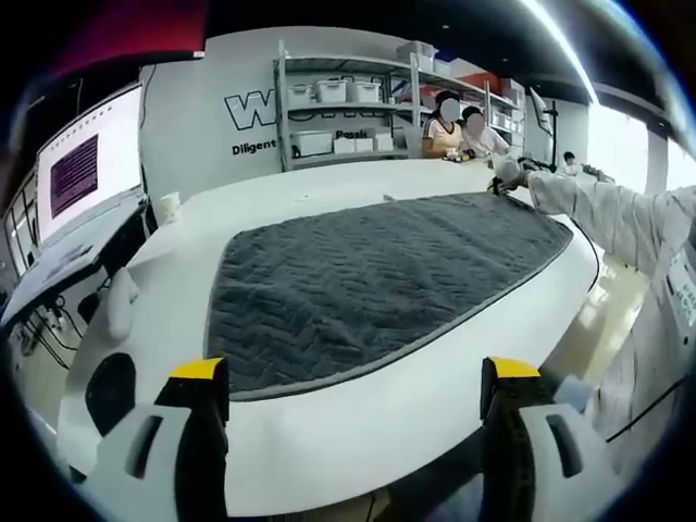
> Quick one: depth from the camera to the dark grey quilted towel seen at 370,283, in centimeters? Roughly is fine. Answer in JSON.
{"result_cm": 25}
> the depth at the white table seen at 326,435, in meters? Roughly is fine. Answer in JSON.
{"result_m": 0.11}
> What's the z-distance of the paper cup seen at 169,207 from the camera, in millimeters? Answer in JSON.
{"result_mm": 524}
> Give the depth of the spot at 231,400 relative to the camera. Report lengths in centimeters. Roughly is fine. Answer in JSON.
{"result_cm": 13}
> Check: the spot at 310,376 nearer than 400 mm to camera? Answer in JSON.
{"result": true}
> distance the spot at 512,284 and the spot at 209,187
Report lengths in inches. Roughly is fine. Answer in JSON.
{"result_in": 115}
